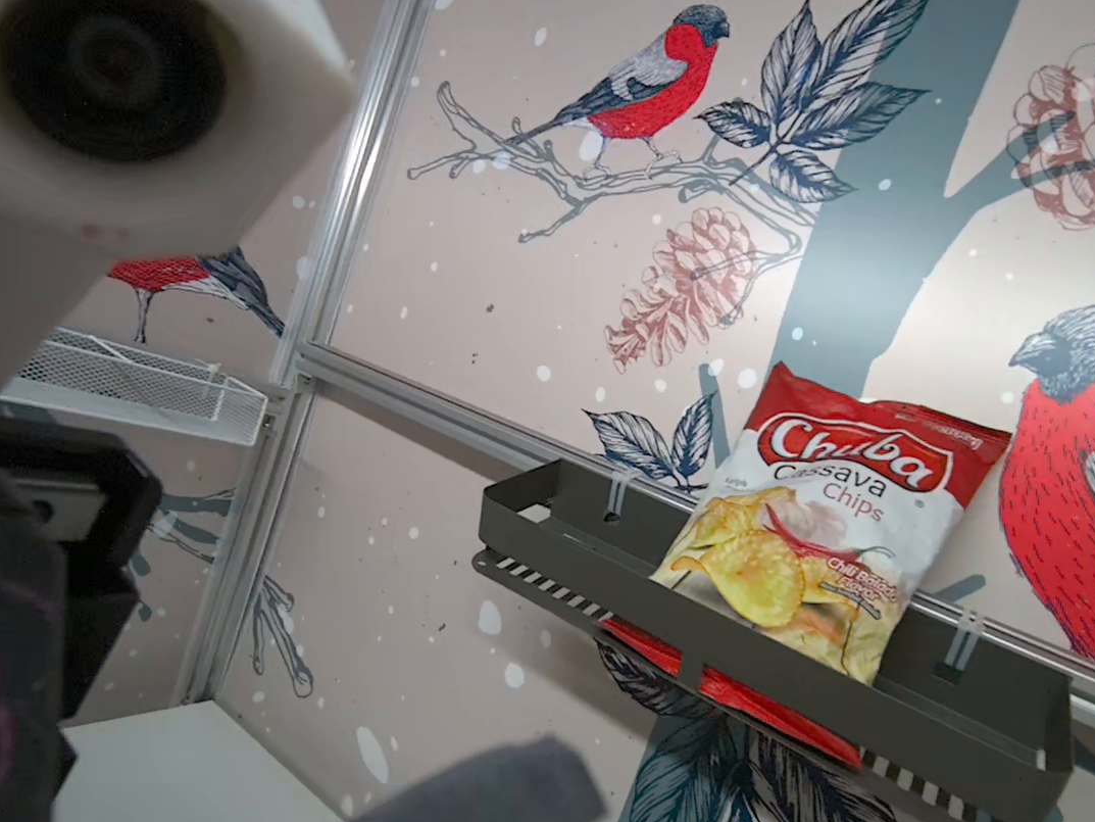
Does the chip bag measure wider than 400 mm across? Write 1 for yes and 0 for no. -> 0
